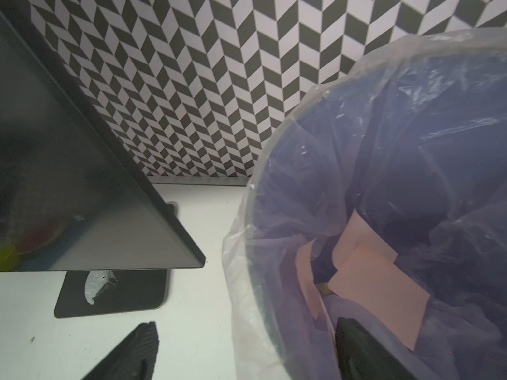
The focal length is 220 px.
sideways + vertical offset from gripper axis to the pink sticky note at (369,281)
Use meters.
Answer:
Right: 0.150 meters, down: 0.085 meters.
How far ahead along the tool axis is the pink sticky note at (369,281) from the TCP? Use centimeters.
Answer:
~11.0 centimeters.
